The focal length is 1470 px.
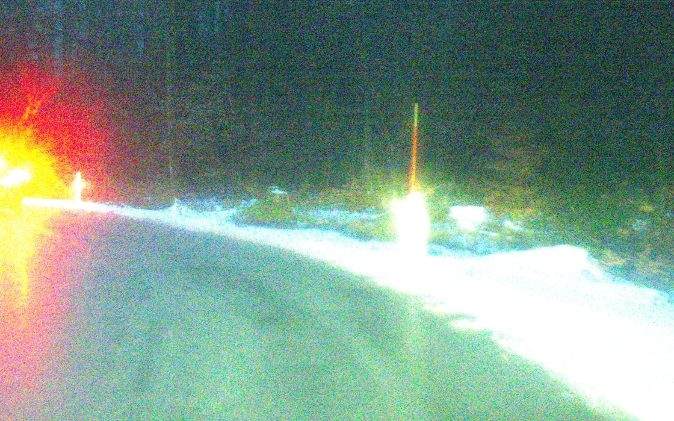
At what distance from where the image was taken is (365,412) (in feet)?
29.1

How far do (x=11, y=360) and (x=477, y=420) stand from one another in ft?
14.2

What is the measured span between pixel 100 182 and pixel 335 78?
2712cm

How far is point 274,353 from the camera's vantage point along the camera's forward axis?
37.9ft

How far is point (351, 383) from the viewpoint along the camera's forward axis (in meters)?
10.1

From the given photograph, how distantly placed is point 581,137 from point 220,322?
16.0m

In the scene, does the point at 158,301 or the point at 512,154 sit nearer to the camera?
the point at 158,301

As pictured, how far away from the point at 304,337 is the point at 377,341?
2.01 feet

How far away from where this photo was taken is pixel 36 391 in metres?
9.63

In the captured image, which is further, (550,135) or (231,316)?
(550,135)

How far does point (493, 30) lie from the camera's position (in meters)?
27.8

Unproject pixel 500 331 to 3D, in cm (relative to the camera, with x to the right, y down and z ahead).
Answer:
(141, 104, 1264)

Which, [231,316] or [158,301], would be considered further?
[158,301]

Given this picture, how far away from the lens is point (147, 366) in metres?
10.8

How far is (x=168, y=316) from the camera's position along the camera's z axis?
46.8 ft

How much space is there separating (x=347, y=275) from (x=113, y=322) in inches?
239

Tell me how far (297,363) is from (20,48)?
6914cm

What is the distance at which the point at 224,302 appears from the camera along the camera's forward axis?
15361 mm

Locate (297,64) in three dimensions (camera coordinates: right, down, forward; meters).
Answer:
(-1.89, -6.83, 68.87)

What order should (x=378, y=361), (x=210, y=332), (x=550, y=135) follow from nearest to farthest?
(x=378, y=361), (x=210, y=332), (x=550, y=135)

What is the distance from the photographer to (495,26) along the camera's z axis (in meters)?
27.7

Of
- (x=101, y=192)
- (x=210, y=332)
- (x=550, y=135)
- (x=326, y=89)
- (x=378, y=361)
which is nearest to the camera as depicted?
(x=378, y=361)

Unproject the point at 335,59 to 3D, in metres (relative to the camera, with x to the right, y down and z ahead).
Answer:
(-0.08, -6.74, 65.87)
